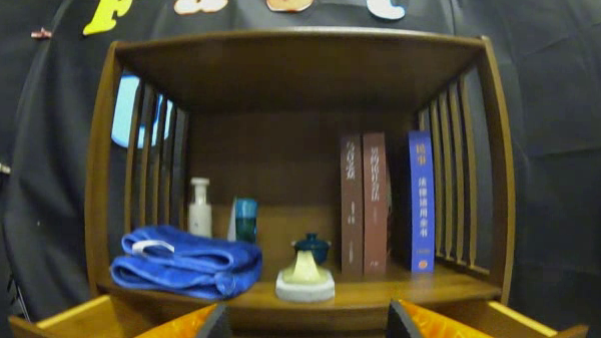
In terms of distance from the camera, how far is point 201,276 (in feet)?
1.198

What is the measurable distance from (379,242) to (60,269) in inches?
46.19

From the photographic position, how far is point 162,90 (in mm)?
574

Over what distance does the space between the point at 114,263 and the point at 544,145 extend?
43.10 inches

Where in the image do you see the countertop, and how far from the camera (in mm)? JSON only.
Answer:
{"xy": [383, 292], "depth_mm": 396}

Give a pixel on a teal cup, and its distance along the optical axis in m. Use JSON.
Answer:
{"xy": [245, 219], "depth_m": 0.576}

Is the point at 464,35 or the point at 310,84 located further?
the point at 464,35

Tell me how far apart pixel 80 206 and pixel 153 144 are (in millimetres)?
682

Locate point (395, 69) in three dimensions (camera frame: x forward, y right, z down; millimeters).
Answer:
(488, 150, -183)

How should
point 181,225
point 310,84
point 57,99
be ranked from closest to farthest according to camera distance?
point 310,84 < point 181,225 < point 57,99

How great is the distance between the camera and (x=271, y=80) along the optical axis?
1.802 feet

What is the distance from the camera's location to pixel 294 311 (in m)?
0.346

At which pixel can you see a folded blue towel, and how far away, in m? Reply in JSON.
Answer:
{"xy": [182, 262], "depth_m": 0.377}

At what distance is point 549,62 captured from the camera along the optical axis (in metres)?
0.759

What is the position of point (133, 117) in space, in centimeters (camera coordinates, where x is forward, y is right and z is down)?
(49.0, -27.7, -9.8)

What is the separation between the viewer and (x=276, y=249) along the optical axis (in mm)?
692

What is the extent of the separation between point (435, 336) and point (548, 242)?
3.131 feet

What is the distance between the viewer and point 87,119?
101.9 cm

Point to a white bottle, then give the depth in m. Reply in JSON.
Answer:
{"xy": [199, 207], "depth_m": 0.582}

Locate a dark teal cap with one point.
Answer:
(313,248)

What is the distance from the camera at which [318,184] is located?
28.04 inches

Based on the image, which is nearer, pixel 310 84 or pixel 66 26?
pixel 310 84
